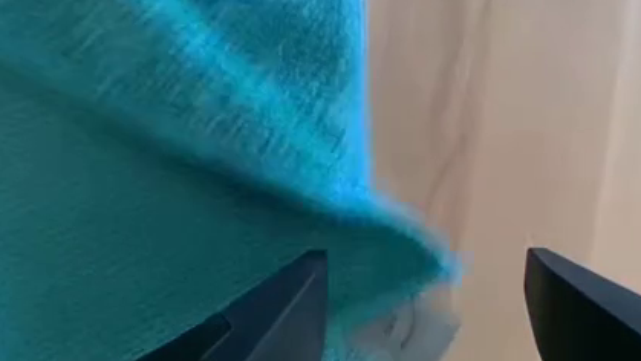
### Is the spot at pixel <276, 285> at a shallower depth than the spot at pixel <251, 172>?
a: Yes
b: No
a

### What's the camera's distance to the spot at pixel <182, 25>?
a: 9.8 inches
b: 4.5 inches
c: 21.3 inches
b

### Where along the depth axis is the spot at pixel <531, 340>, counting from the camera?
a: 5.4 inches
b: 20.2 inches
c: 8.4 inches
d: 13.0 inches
a

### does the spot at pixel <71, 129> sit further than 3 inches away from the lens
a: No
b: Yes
b

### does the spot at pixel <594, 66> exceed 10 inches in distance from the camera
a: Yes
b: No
b

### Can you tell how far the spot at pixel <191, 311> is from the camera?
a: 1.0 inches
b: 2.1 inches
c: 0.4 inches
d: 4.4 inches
d

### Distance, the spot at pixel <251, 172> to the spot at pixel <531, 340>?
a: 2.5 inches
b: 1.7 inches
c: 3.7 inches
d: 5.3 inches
c

